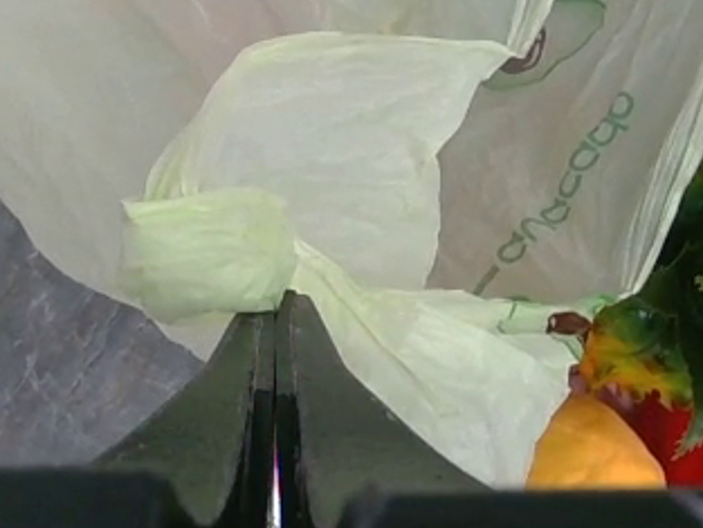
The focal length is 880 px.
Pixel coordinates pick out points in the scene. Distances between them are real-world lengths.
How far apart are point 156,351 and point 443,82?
0.835ft

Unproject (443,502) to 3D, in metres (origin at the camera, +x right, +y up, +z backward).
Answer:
(0.003, -0.009, -0.034)

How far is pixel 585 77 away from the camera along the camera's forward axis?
0.286 m

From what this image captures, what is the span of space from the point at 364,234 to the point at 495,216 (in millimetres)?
115

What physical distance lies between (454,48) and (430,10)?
39 mm

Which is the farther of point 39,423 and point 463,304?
point 39,423

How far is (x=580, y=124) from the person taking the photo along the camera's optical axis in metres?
0.278

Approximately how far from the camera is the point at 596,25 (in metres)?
0.298

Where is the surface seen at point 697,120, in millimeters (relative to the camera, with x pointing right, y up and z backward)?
(95, 40, -247)

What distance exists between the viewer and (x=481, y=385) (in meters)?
0.165

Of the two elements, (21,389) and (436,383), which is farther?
(21,389)

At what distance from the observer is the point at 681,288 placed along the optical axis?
0.924ft

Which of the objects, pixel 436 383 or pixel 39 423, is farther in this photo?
pixel 39 423

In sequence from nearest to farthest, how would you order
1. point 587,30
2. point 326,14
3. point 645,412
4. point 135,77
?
1. point 326,14
2. point 135,77
3. point 587,30
4. point 645,412

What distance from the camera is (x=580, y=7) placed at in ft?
1.002

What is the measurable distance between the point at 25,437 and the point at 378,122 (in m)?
0.290

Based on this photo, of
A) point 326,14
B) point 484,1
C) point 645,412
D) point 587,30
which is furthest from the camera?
point 645,412

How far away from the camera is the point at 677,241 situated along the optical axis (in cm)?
28.7

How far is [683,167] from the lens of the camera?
24.4 centimetres

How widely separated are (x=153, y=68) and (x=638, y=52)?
0.486 feet

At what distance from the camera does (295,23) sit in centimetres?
23.3

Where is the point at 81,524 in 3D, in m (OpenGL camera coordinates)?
(-0.010, -0.009, -0.032)

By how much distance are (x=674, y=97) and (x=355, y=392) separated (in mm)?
191
